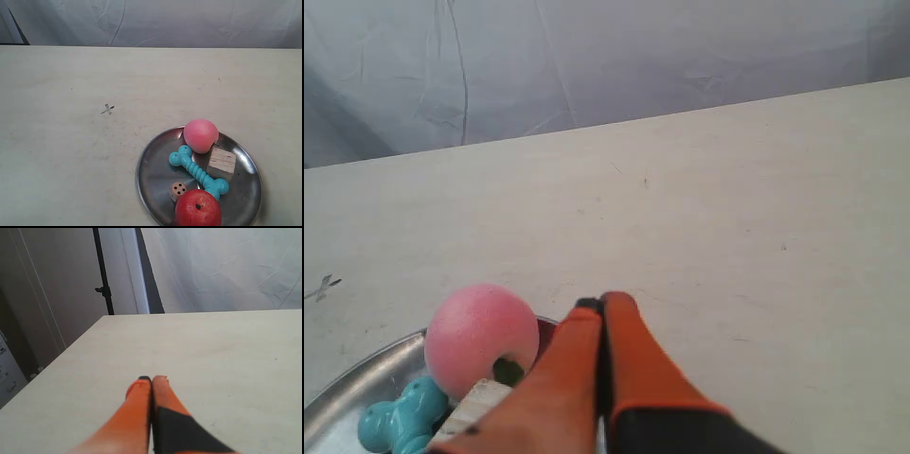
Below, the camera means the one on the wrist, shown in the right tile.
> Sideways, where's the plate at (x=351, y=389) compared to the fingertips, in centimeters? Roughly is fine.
Left 19 centimeters
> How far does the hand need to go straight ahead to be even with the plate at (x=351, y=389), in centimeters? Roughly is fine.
19 centimeters
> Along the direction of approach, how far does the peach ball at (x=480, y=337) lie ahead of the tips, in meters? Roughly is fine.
0.15 meters
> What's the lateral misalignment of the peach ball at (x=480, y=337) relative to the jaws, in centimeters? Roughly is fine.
Left 8 centimeters
